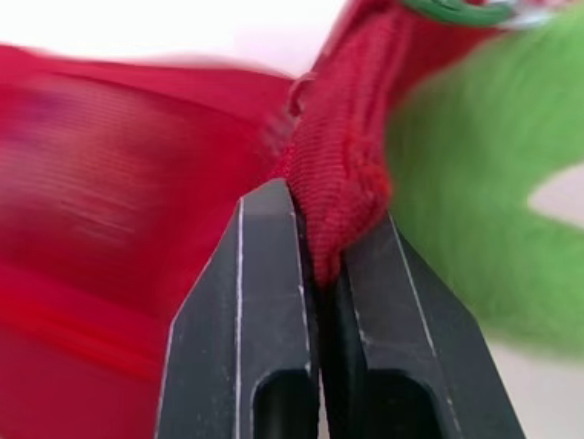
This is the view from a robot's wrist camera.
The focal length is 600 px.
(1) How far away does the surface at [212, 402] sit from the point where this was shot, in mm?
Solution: 59
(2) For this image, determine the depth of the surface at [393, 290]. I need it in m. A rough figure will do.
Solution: 0.07
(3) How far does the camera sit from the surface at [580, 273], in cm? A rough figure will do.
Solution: 9
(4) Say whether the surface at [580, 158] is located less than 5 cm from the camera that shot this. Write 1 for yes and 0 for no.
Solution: 0
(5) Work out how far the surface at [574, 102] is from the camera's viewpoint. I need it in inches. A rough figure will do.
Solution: 3
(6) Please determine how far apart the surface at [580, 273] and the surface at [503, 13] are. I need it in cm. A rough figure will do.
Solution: 4
